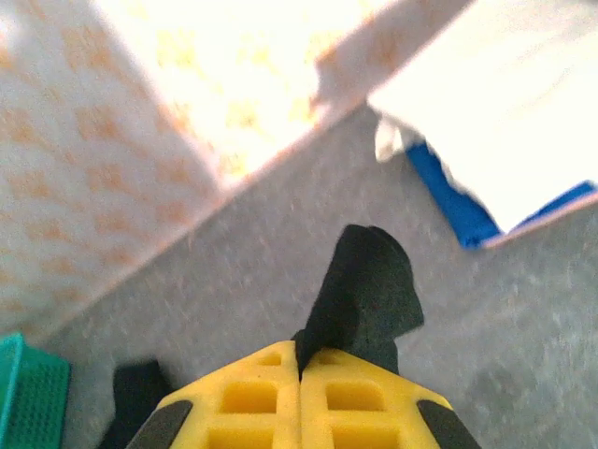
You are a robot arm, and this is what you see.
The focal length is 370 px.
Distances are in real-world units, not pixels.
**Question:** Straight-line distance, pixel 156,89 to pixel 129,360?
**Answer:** 424 millimetres.

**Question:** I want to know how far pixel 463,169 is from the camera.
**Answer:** 342 millimetres.

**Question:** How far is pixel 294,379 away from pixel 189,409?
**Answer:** 20 millimetres.

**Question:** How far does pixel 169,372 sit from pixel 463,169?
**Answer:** 480 millimetres.

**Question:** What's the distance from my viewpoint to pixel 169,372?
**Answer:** 533 millimetres.

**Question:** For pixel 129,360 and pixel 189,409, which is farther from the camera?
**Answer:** Pixel 129,360.

